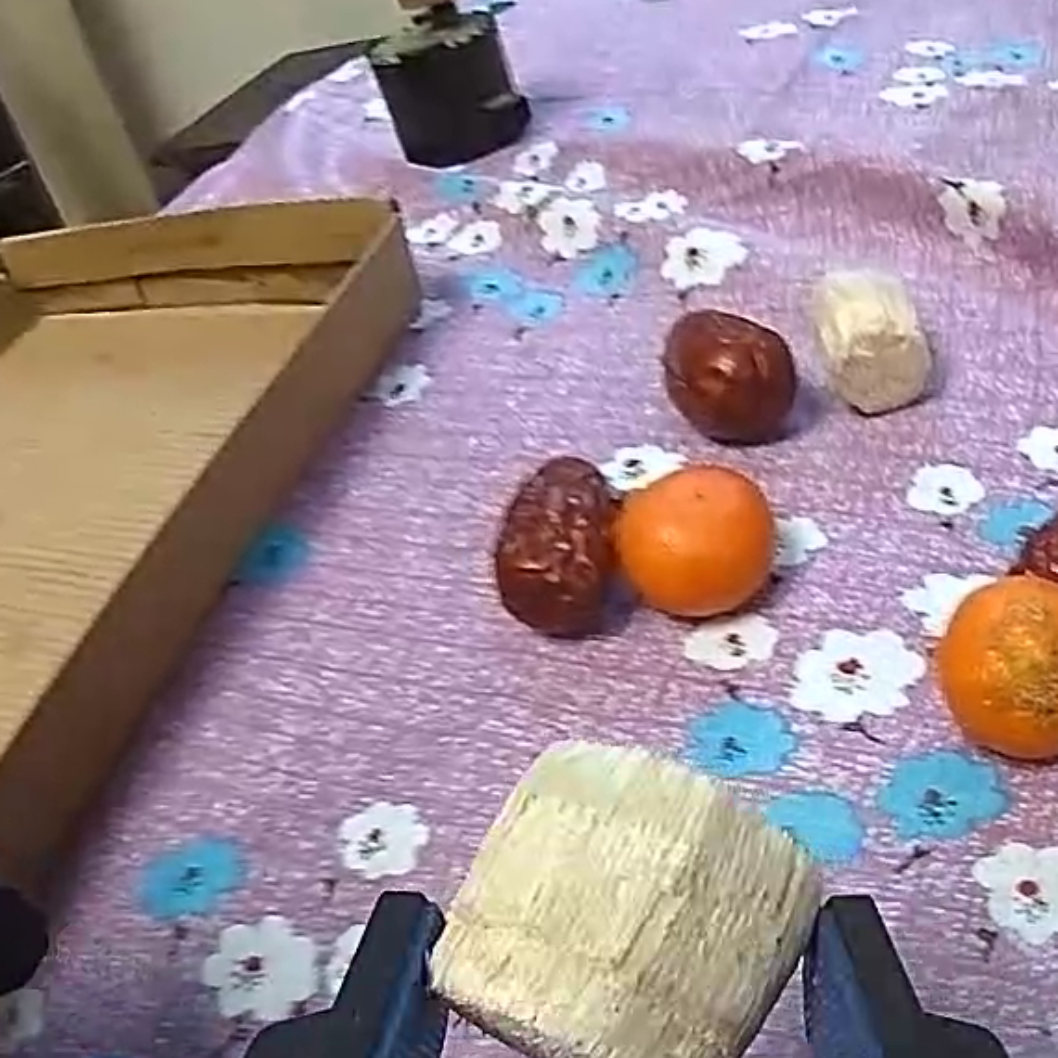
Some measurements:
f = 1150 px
Question: Looking at the wrinkled date at [552, 537], how wide is it? Report lengths in mm.
Answer: Something like 25 millimeters.

